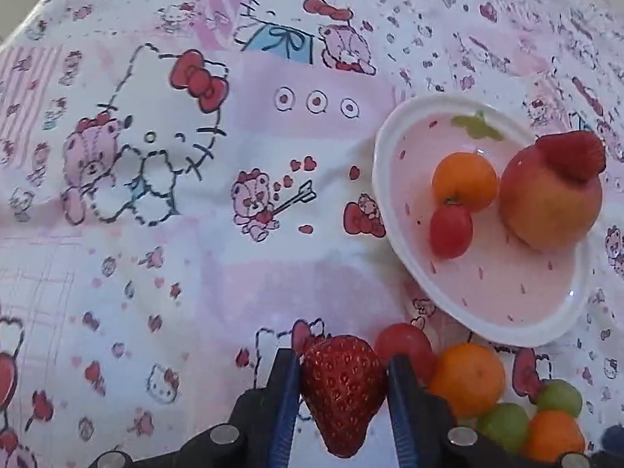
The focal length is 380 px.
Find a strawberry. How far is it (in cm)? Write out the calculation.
Pixel: (344, 379)
Endpoints: (309, 411), (385, 375)
Size in the image = sqrt((385 - 309)**2 + (411 - 375)**2) = 84 px
Physical size ~ 2.5 cm
Distance = focal length * physical size / size in the image = 380 * 2.5 / 84 = 11.3 cm
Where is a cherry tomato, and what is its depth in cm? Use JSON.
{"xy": [402, 338], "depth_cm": 19.2}
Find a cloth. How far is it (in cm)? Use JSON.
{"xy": [110, 279], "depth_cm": 16.5}
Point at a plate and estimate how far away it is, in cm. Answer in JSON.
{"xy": [512, 293], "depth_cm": 25.5}
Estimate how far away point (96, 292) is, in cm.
16.0
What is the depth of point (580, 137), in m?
0.20
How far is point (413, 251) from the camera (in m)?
0.23
